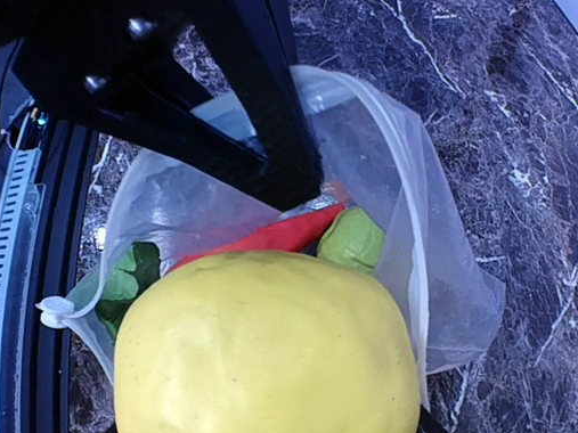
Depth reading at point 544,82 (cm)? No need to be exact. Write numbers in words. Forty-two centimetres
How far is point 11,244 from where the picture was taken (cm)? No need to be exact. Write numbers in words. Thirty-five centimetres
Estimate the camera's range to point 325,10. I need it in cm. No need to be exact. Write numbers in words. Forty-eight centimetres
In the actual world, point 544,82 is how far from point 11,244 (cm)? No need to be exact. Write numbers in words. Sixty-eight centimetres
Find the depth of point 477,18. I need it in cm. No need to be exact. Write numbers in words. Forty-seven centimetres
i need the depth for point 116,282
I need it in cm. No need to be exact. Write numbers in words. Seventeen centimetres
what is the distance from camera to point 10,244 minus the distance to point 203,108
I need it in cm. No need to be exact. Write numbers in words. Twenty-five centimetres
